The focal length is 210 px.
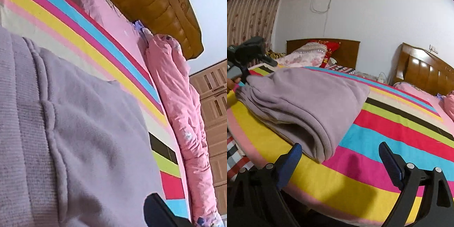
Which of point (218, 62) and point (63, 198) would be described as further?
point (218, 62)

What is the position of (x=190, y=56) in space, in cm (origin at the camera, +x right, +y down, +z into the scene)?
(97.1, -70.4, 247.9)

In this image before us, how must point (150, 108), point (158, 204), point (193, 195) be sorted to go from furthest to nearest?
point (193, 195), point (150, 108), point (158, 204)

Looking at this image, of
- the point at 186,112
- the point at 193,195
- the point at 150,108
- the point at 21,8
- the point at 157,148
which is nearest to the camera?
the point at 21,8

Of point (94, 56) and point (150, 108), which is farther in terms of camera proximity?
point (150, 108)

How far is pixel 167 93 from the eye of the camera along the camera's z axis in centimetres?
130.7

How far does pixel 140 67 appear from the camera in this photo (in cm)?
76.3

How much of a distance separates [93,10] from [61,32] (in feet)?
2.587

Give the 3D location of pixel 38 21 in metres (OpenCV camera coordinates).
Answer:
(-0.100, -0.137, 0.281)

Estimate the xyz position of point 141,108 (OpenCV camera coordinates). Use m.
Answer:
(0.070, -0.014, 0.540)

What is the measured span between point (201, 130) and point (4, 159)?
5.067 feet

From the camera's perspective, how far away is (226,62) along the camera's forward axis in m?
2.850

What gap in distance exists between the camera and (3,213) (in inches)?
3.34

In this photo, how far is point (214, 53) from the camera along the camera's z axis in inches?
108.47

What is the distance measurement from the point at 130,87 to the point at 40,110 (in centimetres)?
40.3

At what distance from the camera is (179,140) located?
1220mm

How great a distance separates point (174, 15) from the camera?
6.036ft

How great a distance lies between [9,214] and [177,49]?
1.570 metres

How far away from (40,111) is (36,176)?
47 mm

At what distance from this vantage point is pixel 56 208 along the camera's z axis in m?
0.111

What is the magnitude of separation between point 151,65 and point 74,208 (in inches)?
53.45

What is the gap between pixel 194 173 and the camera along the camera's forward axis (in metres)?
1.159

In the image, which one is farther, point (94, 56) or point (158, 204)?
point (94, 56)
